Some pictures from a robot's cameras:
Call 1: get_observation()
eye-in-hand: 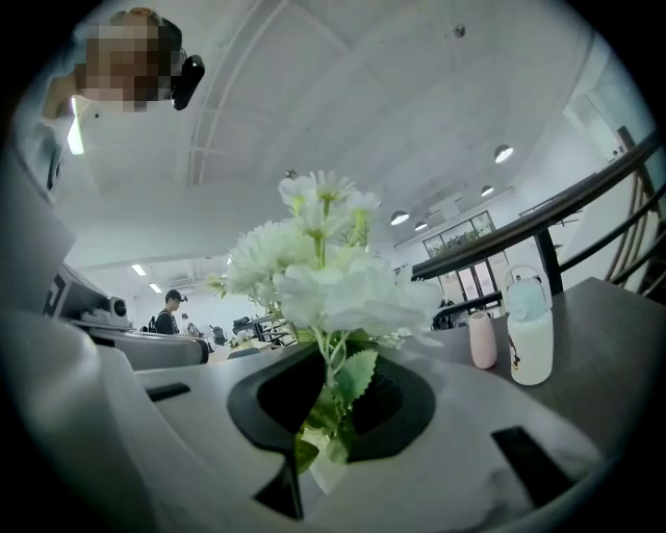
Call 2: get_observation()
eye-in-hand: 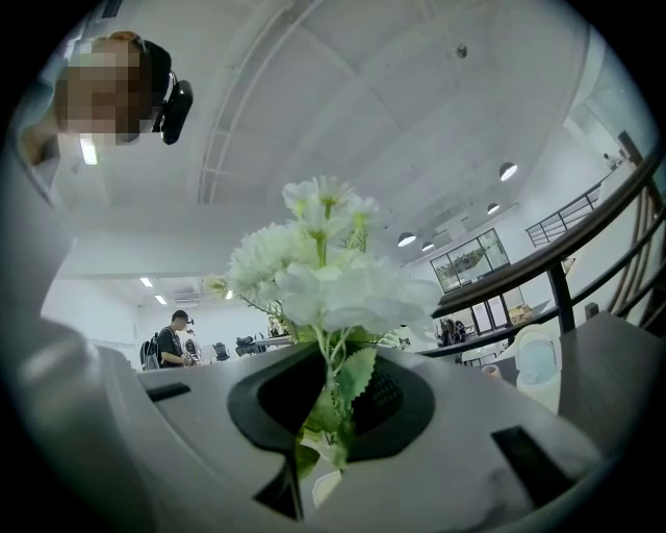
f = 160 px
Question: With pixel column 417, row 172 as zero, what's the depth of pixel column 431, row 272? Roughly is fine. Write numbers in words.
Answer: Three hundred three centimetres

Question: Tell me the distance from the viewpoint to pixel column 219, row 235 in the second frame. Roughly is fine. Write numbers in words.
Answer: Two hundred thirty-five centimetres

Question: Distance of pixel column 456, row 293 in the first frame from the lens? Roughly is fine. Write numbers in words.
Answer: Six hundred ten centimetres

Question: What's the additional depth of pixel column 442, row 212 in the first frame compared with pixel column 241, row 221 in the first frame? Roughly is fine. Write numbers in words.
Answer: Two hundred thirty-five centimetres

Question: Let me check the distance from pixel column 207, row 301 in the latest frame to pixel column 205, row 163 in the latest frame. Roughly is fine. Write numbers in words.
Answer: Five hundred thirty-eight centimetres

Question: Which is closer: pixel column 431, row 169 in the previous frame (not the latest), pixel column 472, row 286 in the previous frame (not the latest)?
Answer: Pixel column 431, row 169 in the previous frame (not the latest)

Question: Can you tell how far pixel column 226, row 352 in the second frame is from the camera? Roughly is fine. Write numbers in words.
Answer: Four hundred eighty-three centimetres

